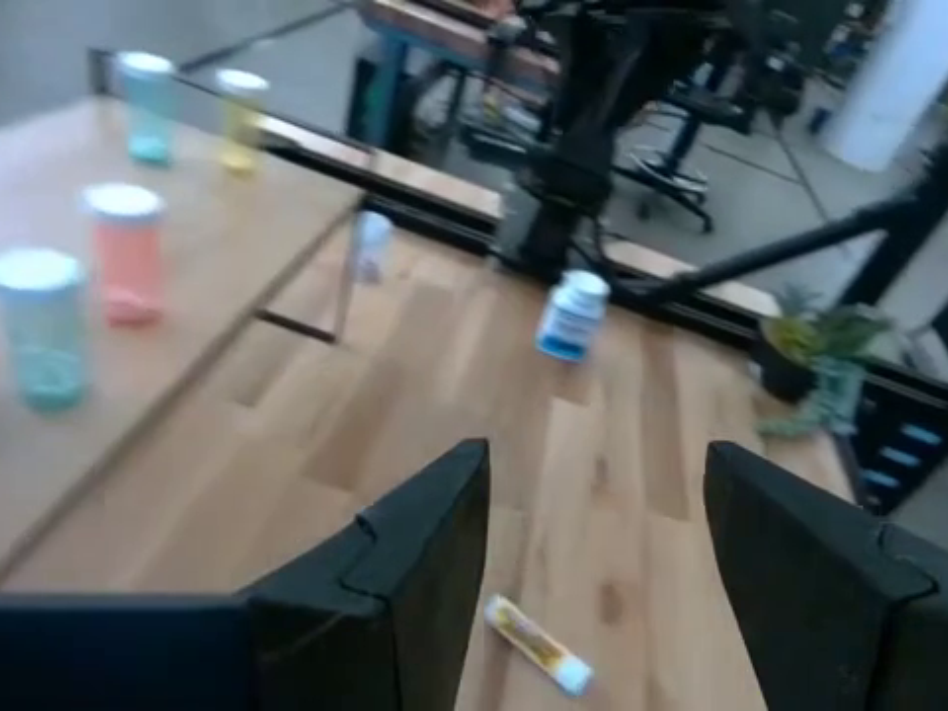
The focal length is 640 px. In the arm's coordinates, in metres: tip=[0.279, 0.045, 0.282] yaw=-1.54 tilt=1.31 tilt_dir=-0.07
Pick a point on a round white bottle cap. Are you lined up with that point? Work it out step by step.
Round white bottle cap: at (241, 85)
Spot straight below the gripper: below the image
Error right in the image ≈ -0.190 m
Error up in the image ≈ 0.353 m
Image right, in the arm's axes = (cos(yaw), sin(yaw)) = (cos(-1.54), sin(-1.54)) = (0.031, -1.000)
Image up, in the arm's axes = (-sin(yaw), cos(yaw)) = (1.000, 0.031)
Move = error right × image right + error up × image up = -0.190 × (0.031, -1.000) + 0.353 × (1.000, 0.031) = (0.347, 0.201) m
Target = tip + move = (0.279, 0.045) + (0.347, 0.201) = (0.626, 0.246) m
Length of the move = √(0.347² + 0.201²) = 0.401 m
Lined up (within 0.02 m)? 0.401 ≥ 0.02, so no
